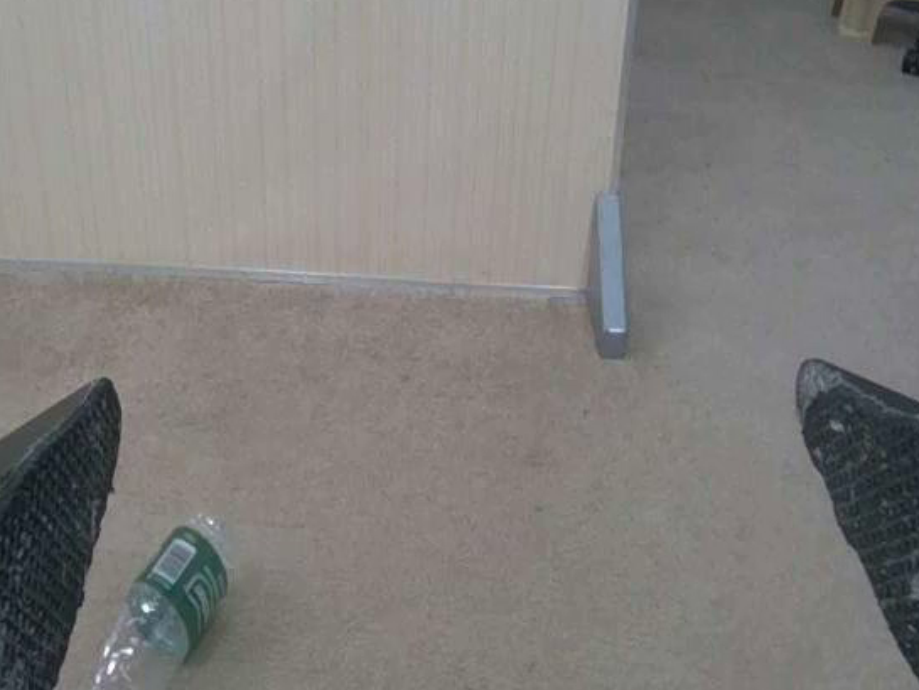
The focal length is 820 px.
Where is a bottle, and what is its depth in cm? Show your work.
Pixel: (150, 631)
Edge pixels: (117, 623), (182, 664)
Size in pixels = √((182 - 117)² + (664 - 623)²) = 77 px
Real size ≈ 5.7 cm
Depth = focal length × real size / size in pixels = 820 × 5.7 / 77 = 60.7 cm
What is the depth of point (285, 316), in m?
1.035
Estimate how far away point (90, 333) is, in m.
1.001
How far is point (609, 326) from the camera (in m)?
0.969
